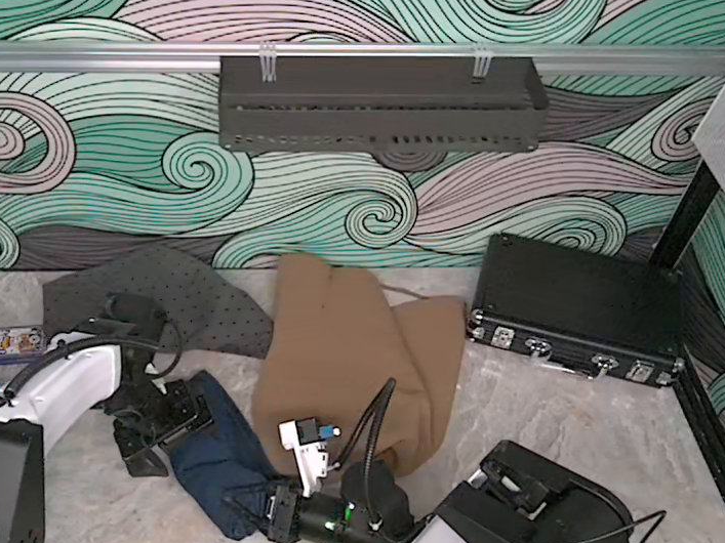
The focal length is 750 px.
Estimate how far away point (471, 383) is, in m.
1.099
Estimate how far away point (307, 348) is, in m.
1.099
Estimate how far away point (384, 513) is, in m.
0.764
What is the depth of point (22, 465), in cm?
52.2
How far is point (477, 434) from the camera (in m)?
1.045
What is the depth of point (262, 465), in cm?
98.0
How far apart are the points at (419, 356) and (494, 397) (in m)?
0.122
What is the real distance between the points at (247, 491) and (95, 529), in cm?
21.2
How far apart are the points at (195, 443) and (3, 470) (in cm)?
36.5
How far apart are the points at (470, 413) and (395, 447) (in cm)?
15.8
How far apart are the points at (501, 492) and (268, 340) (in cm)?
52.1
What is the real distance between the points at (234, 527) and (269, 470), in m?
0.103
